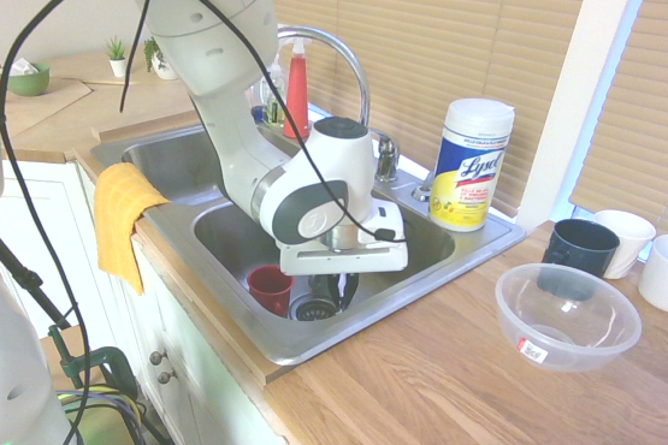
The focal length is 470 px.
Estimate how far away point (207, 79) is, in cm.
41.3
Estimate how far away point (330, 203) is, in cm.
56.6
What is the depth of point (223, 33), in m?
0.38
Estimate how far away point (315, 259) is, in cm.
72.6
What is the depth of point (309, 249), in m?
0.72
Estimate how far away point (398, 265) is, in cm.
72.7
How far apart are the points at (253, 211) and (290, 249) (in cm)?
13.7
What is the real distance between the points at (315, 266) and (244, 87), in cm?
35.9
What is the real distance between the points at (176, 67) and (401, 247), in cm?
40.9
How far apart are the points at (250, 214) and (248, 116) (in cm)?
12.3
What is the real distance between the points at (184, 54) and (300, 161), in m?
0.21
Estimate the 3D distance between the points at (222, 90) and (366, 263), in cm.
38.7
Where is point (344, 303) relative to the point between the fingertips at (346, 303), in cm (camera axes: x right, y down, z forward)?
-0.4, -0.2, -1.6
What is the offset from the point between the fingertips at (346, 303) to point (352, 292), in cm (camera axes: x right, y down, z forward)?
0.6, -2.2, -3.6
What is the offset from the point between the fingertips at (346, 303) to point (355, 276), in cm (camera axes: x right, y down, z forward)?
0.8, -5.1, -6.4
